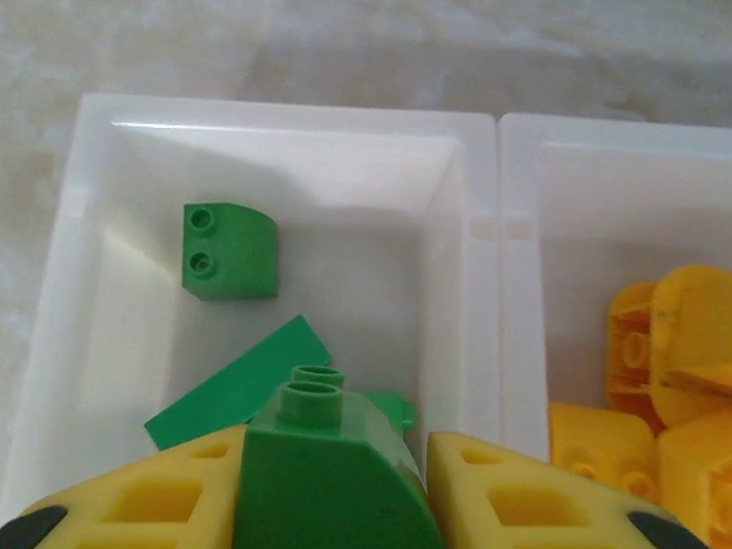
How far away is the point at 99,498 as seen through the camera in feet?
0.21

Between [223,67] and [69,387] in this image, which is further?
[223,67]

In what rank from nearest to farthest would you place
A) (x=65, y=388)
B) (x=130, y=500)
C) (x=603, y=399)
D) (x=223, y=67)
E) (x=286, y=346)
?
(x=130, y=500)
(x=65, y=388)
(x=286, y=346)
(x=603, y=399)
(x=223, y=67)

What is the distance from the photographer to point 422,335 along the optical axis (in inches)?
8.13

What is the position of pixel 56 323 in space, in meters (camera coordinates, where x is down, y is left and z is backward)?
(0.013, 0.081, -0.132)

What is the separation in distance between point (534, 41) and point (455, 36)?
0.04 meters

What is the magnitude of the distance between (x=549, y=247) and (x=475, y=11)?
0.403 feet

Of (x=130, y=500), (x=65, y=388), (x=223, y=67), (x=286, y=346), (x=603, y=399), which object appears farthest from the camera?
(x=223, y=67)

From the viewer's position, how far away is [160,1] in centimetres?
24.3

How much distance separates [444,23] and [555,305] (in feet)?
0.47

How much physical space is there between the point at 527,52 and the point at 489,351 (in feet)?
0.57

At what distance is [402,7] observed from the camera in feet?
0.82

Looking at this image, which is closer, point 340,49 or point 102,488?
point 102,488

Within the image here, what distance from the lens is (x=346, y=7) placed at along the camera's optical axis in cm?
24.8

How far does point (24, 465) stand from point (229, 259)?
0.09 m

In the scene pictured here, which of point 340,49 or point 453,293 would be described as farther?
point 340,49

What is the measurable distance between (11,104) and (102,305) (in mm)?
148

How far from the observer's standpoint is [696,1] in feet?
0.85

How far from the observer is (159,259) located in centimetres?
18.5

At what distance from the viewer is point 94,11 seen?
24.1 centimetres

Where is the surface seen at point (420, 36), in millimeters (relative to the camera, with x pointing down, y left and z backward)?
(-113, -26, -246)

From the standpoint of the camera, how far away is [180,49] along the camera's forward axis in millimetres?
238

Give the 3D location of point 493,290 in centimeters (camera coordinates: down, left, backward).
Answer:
(0.4, -3.3, -13.8)
